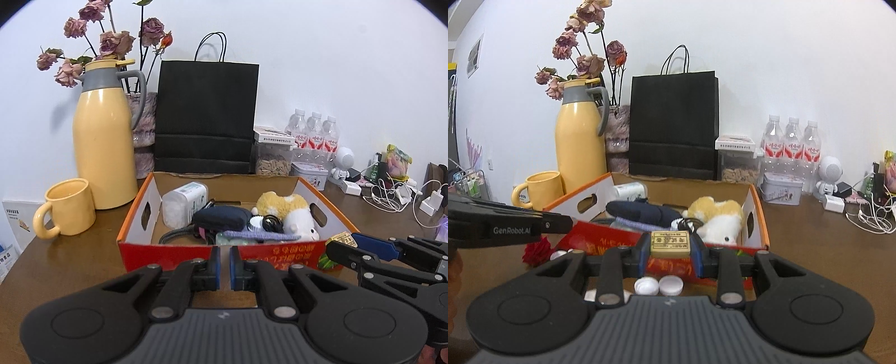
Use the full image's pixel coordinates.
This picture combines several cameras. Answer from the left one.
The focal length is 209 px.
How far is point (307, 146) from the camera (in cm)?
60.6
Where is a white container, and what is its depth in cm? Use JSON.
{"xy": [182, 202], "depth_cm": 33.5}
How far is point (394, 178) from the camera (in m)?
0.69
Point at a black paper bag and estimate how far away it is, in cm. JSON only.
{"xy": [207, 118], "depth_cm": 49.6}
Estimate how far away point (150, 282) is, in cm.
7.9
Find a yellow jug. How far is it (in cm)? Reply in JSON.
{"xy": [103, 140], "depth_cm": 33.9}
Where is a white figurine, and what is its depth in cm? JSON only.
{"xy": [344, 161], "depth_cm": 62.1}
